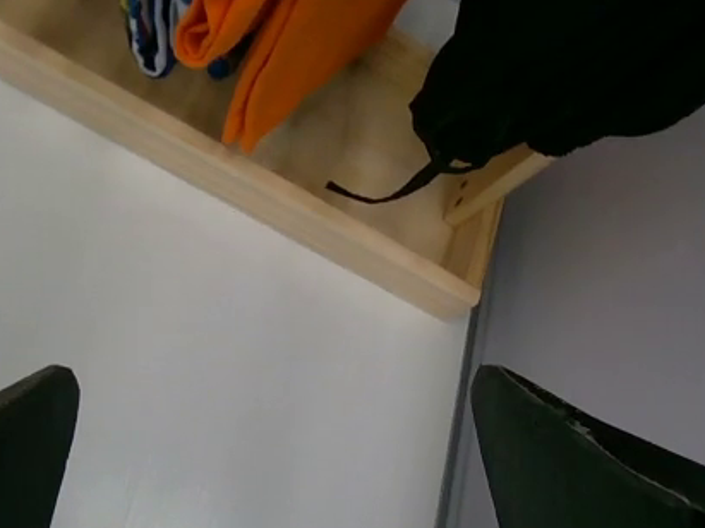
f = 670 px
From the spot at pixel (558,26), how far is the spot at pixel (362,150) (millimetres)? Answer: 310 mm
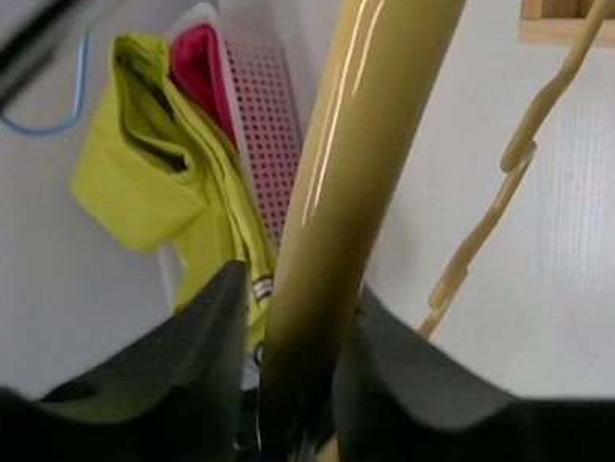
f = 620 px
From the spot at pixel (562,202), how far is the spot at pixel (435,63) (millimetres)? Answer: 418 mm
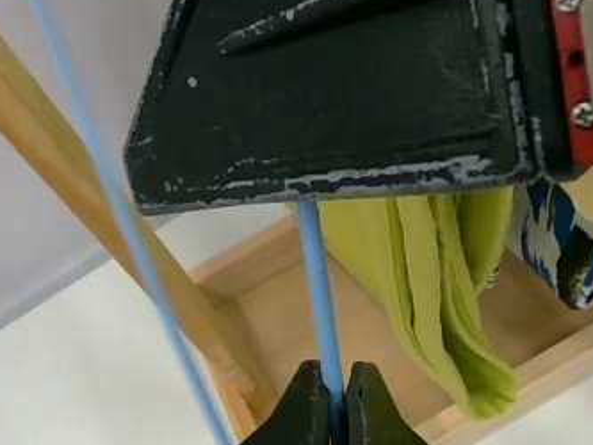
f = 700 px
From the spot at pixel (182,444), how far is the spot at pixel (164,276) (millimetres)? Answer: 229 mm
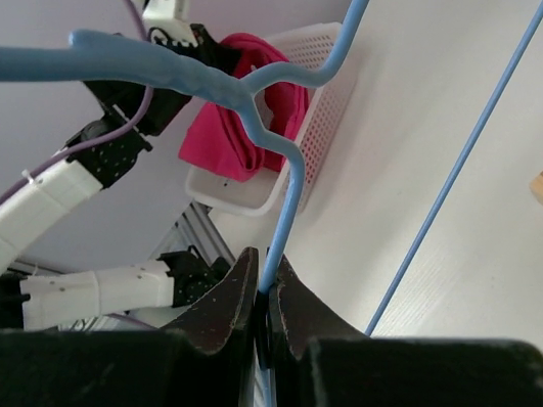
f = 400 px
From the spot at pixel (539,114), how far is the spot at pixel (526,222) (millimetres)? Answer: 138 mm
